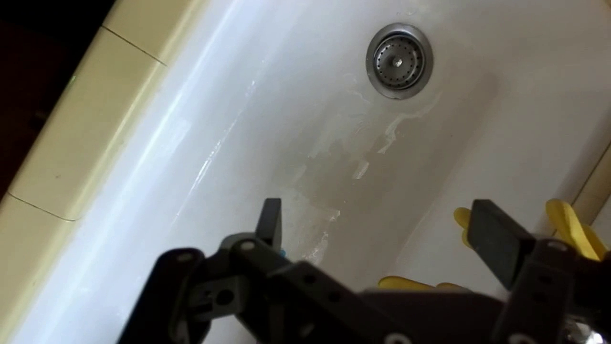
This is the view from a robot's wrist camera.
1. Which has the lower depth value, pixel [171, 179] or the drain at [398, 61]?
Pixel [171, 179].
2. Of pixel [464, 37] and pixel [169, 93], which has the smaller depth?
Pixel [169, 93].
3. quick q: pixel [397, 19] under 80 cm from the cam?
Yes.
4. I need to know: is pixel [86, 114] over 20 cm from the camera?
Yes.
5. Tell me how far into the scene pixel [563, 80] sits, measured from the camera. Answer in cm. Roughly is fine.
52 cm.
6. Work out how far pixel [475, 66] is from the camera's viewpoint. Answer in cm. Roughly is fine.
56 cm.
7. In the actual world, the drain at [398, 61] is how far from pixel [171, 179], in cm? Roughly is fine.
38 cm.
